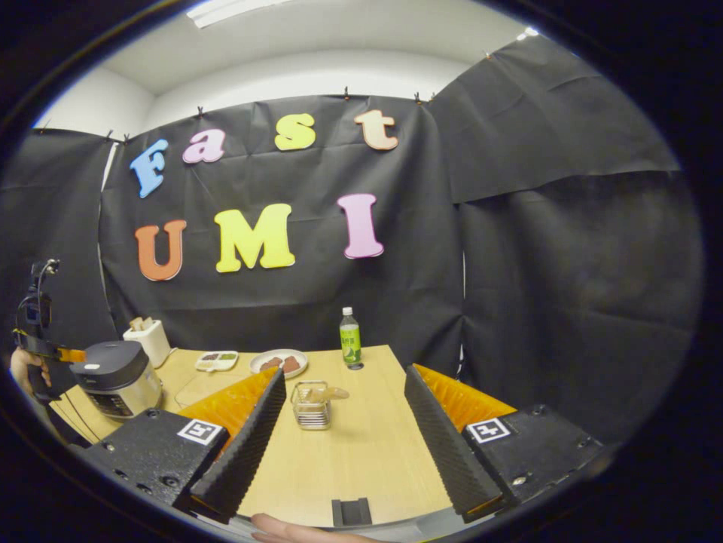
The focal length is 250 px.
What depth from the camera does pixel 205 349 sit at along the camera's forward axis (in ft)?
2.892

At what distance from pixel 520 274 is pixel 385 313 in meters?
0.577

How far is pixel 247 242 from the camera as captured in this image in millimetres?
917

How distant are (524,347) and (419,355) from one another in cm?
48.9

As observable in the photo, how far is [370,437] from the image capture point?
0.387 metres

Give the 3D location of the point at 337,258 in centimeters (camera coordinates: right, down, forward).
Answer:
(-9.3, -5.9, 96.1)

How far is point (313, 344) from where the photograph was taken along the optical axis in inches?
38.87

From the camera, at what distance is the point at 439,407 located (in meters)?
0.093

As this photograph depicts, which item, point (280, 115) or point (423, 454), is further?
point (280, 115)

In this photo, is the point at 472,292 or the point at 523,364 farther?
the point at 472,292

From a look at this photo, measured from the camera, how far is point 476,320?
0.961 metres

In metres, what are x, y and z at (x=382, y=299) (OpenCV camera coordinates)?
(0.088, 0.130, 1.013)

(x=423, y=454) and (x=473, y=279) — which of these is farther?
(x=473, y=279)

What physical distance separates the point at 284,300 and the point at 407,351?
59.7 centimetres

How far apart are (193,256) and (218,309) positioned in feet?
0.939

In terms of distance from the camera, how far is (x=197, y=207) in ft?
2.819

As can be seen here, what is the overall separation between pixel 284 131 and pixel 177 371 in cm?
120.0

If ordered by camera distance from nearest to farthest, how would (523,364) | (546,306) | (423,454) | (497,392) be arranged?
1. (423,454)
2. (546,306)
3. (523,364)
4. (497,392)

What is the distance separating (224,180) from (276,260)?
0.483 m

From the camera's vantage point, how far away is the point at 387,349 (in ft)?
2.780

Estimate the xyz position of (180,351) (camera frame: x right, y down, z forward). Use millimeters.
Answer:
(-757, 385, 764)

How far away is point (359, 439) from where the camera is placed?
381 millimetres

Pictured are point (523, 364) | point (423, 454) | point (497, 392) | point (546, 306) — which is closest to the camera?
point (423, 454)
